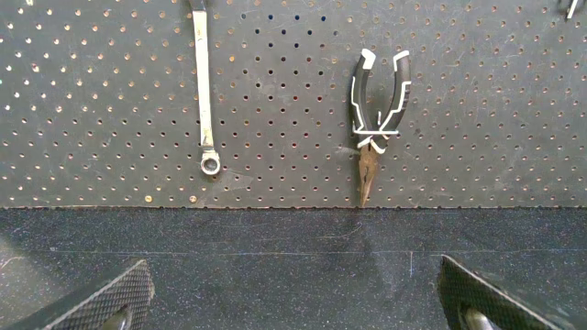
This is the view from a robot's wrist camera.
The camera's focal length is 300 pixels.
Tell me how much more distant the silver wrench at column 204, row 87 is than the surface at column 276, row 297. Report lengths in centimeters.

4.4 cm

For the surface at column 31, row 218 and the surface at column 149, row 13, whose distance to the camera is larger?

The surface at column 31, row 218

How far off is the surface at column 149, row 13 from the silver wrench at column 204, row 87 in centimeters?

8.4 cm

Give me the range from the camera to the surface at column 455, row 47. Report lengths in centimeters.

30.0 cm

Find the distance between the surface at column 455, row 47 and the surface at column 276, row 297. Report lengths in centimeters.

29.9 cm

